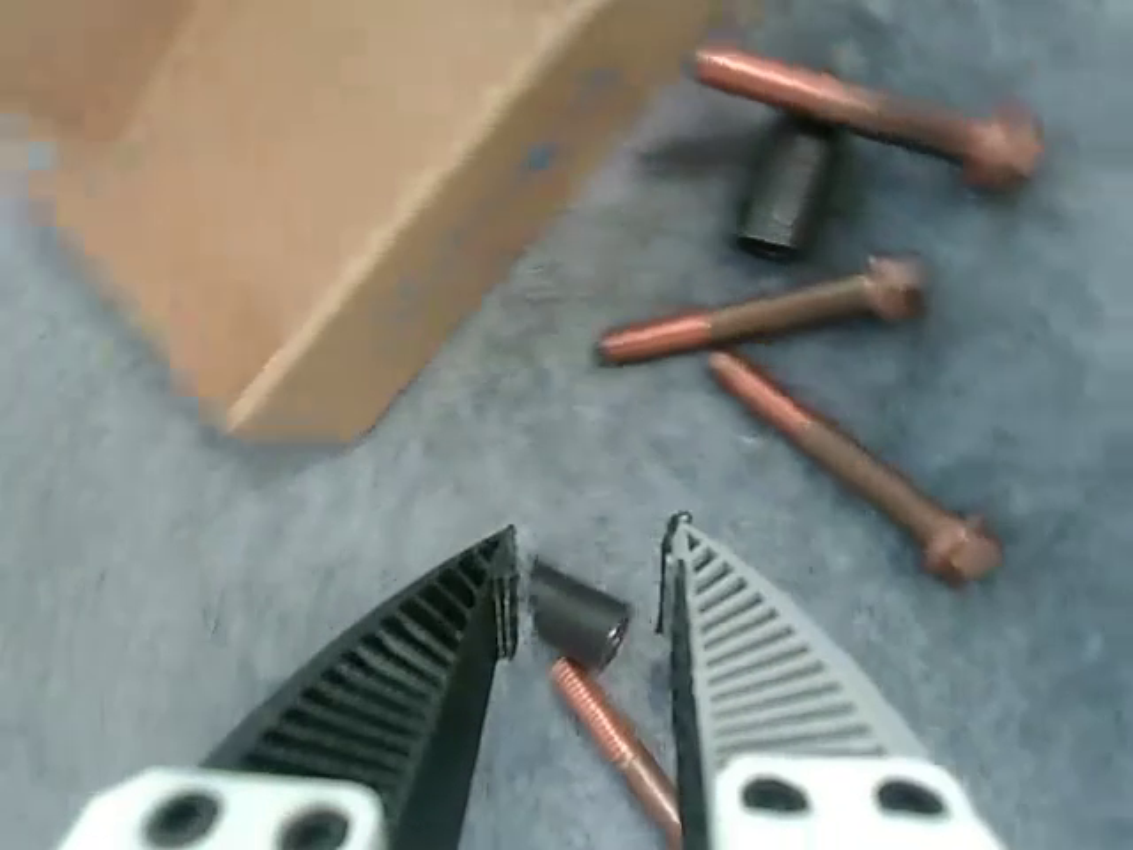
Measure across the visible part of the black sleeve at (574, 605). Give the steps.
Physical size ≈ 1.8 cm
Endpoints: (555, 646), (586, 583)
Apparent size = sqrt((586 - 555)^2 + (646 - 583)^2) = 70 px
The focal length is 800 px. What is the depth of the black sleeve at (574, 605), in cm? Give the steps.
Distance from the camera = focal length * physical size / apparent size = 800 * 1.8 / 70 = 20.6 cm
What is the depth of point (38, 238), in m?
0.288
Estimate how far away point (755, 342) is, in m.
0.195
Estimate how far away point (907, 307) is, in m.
0.174
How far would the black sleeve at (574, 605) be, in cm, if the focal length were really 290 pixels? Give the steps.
Distance from the camera = focal length * physical size / apparent size = 290 * 1.8 / 70 = 7.5 cm
